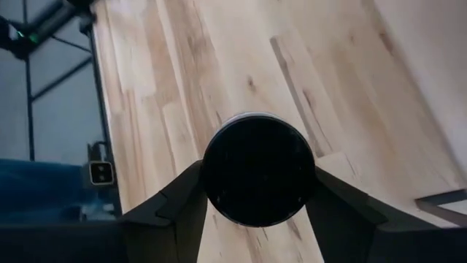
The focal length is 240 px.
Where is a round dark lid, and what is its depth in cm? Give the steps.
Position in the image: (258, 176)
Endpoints: (218, 131), (297, 210)
Span in pixels = sqrt((297 - 218)**2 + (210 - 131)**2) = 112 px
Real span ~ 4.3 cm
Depth = focal length * real span / span in pixels = 240 * 4.3 / 112 = 9.2 cm
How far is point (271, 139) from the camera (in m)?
0.089
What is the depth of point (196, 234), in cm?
8.2
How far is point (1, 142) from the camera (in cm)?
233.1
